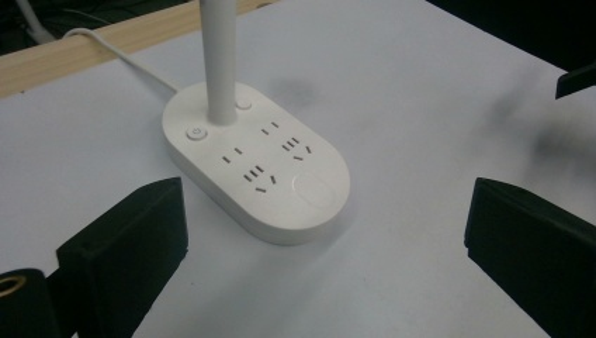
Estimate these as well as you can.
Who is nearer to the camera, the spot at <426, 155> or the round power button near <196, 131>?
the round power button near <196, 131>
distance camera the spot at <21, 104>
approx. 27.4 centimeters
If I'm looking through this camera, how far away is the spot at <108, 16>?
approx. 149.6 centimeters
